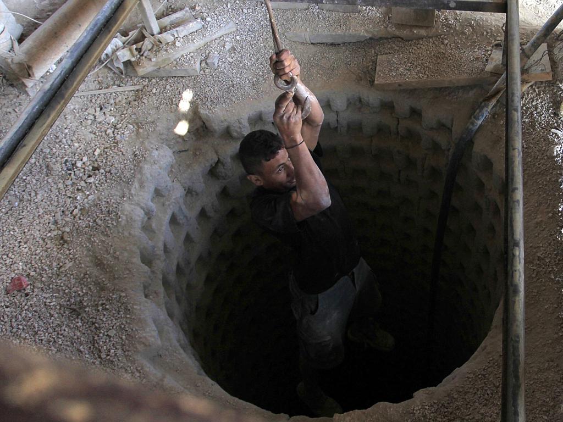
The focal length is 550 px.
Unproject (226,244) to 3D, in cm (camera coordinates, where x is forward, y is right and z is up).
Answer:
(418, -42, -26)

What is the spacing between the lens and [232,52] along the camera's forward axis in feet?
12.6

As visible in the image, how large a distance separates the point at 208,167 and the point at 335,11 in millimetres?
1411

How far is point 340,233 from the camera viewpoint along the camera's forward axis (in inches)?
119

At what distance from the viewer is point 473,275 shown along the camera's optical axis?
3852 mm

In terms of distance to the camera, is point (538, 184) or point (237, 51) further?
point (237, 51)

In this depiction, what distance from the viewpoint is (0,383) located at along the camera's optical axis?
5.39 feet

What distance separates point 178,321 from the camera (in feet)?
10.8

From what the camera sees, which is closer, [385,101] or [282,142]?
[282,142]

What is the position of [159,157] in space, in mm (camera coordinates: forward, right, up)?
(3420, -759, 330)

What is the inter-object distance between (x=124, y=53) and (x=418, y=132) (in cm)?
206

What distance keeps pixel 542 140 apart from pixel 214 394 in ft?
7.05

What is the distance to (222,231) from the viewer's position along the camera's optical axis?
4.11 m

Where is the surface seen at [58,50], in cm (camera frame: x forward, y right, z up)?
(364, -148, 106)

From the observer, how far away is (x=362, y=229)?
4863 millimetres

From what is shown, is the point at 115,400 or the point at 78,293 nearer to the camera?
the point at 115,400

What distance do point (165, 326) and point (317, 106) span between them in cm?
139

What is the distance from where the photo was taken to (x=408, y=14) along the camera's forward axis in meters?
3.65

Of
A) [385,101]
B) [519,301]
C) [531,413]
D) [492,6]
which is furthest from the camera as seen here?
[385,101]

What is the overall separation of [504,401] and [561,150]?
68.9 inches

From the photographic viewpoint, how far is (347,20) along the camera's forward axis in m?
3.79

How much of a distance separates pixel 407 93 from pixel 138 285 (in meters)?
2.09

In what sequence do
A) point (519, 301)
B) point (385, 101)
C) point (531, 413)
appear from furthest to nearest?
point (385, 101) > point (531, 413) > point (519, 301)
